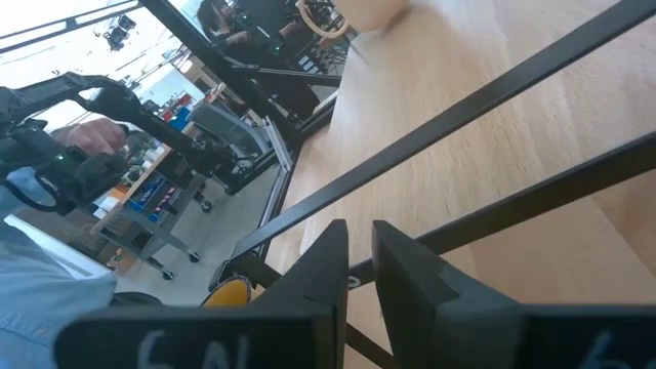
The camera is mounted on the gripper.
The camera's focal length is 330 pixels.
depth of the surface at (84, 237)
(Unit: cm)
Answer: 355.2
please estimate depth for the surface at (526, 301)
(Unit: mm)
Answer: 219
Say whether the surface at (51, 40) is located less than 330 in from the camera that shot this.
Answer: Yes
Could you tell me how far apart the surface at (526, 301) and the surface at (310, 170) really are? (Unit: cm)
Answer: 50.6
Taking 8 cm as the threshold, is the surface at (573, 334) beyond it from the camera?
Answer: No
